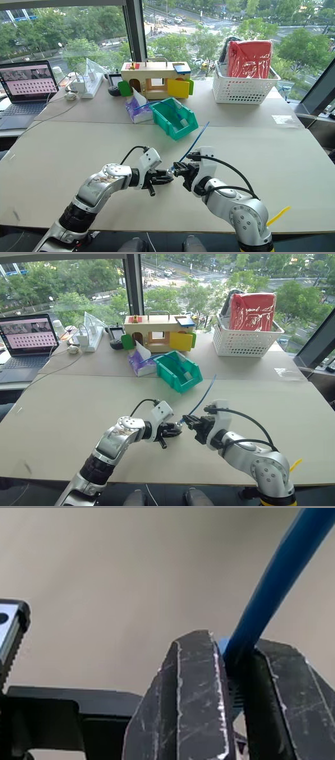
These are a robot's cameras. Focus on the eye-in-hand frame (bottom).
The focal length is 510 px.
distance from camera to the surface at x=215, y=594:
19.0 centimeters
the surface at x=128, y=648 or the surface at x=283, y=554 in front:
the surface at x=283, y=554
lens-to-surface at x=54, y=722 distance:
14.0 centimeters
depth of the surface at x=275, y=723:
7.1 centimeters
